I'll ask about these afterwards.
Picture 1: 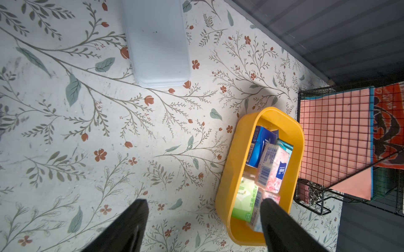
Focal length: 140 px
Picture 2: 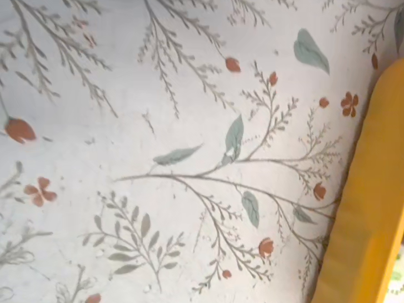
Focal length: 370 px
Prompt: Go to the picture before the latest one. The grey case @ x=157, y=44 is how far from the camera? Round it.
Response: approximately 0.21 m

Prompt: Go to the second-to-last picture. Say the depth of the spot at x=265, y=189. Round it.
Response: approximately 0.24 m

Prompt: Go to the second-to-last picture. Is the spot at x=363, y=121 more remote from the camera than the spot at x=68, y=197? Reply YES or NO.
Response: YES

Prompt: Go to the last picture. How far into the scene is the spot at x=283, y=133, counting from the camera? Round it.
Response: approximately 0.23 m

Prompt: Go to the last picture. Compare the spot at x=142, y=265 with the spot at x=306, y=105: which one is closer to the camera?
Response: the spot at x=142, y=265

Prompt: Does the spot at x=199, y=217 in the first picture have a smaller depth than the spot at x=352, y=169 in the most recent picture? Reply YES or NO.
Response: NO

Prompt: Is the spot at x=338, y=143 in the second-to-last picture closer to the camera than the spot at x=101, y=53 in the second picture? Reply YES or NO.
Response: NO

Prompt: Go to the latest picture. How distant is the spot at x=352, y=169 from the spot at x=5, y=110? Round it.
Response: approximately 0.20 m

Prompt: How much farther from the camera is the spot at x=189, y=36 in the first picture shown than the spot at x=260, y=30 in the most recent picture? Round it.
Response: 0.04 m

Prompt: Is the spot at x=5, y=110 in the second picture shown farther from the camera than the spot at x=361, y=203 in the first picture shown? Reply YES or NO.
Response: NO

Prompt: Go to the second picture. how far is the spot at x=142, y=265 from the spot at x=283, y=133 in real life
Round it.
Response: approximately 0.11 m

